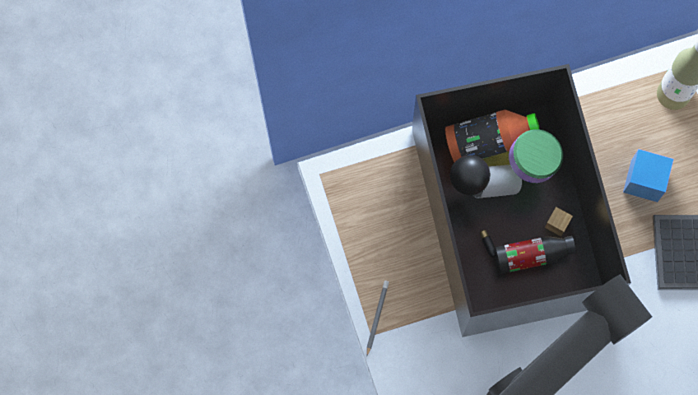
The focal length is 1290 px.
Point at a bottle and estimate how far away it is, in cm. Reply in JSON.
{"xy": [488, 134], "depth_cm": 216.7}
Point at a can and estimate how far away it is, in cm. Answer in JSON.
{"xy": [536, 155], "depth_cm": 213.4}
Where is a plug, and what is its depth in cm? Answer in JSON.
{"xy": [488, 243], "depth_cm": 220.8}
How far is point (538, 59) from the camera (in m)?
2.931
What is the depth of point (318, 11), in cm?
230.4
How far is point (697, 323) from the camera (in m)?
2.185
